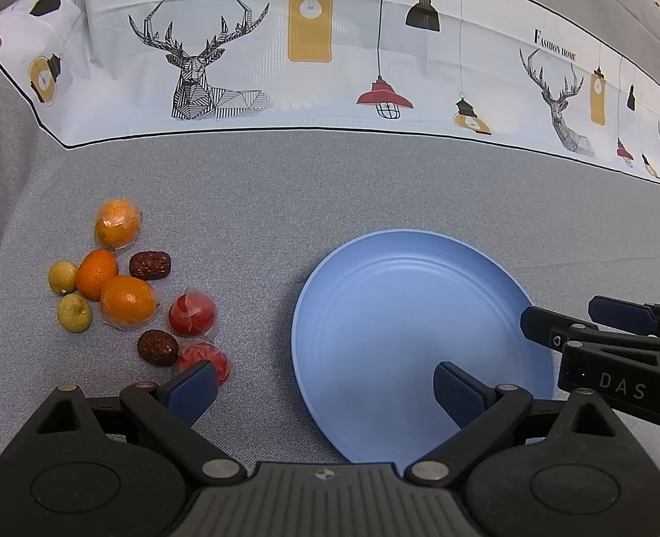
What's the camera's distance to the point at (368, 74)? In cm, please.
44.2 centimetres
Farther one, the point at (572, 375) or the empty blue plate located at (415, 323)?
the empty blue plate located at (415, 323)
Compute the norm of the vector from the point at (368, 74) to the empty blue plate located at (415, 323). In cm, please.
36.1 centimetres
Give me the depth of the point at (311, 218). In cm, please.
31.1 centimetres
